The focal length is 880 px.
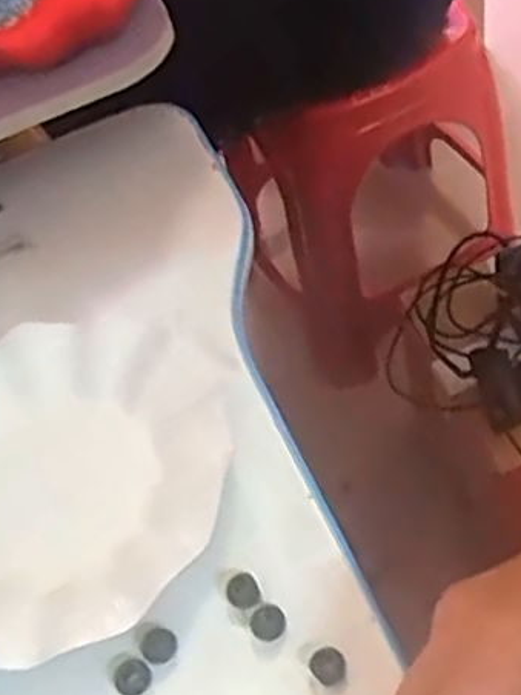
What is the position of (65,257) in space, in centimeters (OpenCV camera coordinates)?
(-12.4, -5.8, 58.3)

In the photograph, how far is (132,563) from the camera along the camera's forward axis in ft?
1.420

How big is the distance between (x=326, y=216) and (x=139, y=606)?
64.1 centimetres

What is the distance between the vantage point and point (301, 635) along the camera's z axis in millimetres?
403

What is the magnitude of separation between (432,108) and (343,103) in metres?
0.110

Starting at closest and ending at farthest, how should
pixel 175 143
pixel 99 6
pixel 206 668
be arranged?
pixel 206 668
pixel 99 6
pixel 175 143

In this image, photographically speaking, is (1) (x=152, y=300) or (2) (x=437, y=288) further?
(2) (x=437, y=288)

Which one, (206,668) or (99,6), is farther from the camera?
(99,6)

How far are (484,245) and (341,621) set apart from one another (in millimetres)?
572

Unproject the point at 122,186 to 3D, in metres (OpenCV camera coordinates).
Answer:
(-0.092, -0.108, 0.604)

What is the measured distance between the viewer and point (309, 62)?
870 millimetres

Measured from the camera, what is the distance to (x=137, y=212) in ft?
1.957

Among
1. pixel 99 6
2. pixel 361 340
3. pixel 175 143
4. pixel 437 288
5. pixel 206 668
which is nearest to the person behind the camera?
pixel 206 668

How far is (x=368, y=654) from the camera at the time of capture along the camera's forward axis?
392mm

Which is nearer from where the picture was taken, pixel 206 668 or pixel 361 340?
pixel 206 668

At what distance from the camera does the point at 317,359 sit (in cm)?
121.9

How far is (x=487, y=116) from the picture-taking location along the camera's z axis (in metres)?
1.030

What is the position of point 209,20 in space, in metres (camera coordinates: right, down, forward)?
(-0.043, -0.285, 0.775)

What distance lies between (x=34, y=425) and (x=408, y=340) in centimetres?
49.5

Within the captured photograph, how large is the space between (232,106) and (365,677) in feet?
2.010

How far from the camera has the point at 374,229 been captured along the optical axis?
4.655 feet

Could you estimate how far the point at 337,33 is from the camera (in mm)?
863

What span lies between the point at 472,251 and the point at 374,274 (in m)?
0.539
